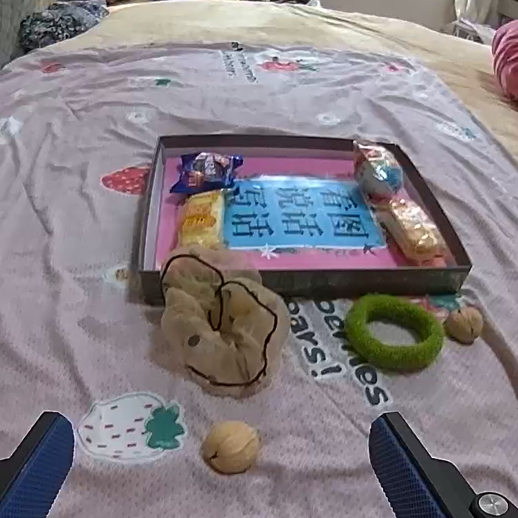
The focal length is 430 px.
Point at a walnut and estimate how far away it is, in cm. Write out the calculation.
Location: (230, 446)
Endpoints: (216, 472), (246, 423)
Size in pixels = √((246 − 216)² + (472 − 423)²) = 57 px
True size ≈ 3.6 cm
Distance = focal length × true size / size in pixels = 430 × 3.6 / 57 = 27.2 cm
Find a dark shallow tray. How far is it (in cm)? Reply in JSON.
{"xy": [301, 281], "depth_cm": 34.9}
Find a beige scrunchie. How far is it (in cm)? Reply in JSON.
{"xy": [222, 333], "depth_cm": 31.1}
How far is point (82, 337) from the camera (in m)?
0.318
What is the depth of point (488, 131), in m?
0.596
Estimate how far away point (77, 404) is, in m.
0.279
